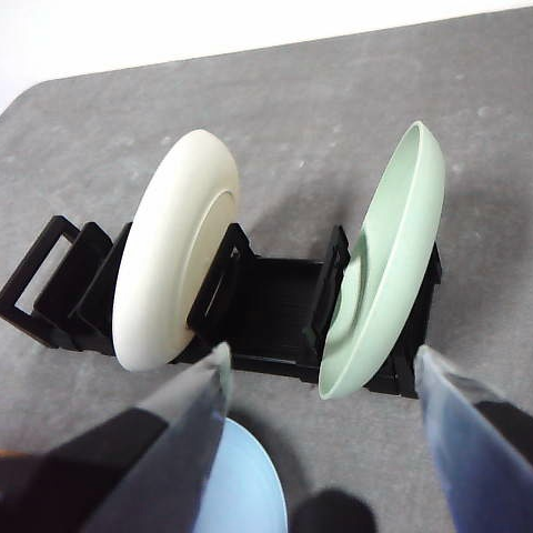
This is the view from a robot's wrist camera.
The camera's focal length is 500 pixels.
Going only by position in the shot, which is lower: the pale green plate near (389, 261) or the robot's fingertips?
The robot's fingertips.

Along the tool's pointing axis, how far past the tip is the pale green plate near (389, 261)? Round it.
About 12 cm.

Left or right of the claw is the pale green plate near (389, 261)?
Right.

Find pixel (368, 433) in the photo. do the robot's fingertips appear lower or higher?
Higher.

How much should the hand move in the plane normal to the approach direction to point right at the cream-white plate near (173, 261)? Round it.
10 cm left / 4 cm down.

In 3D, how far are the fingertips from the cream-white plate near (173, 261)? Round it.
About 22 cm.

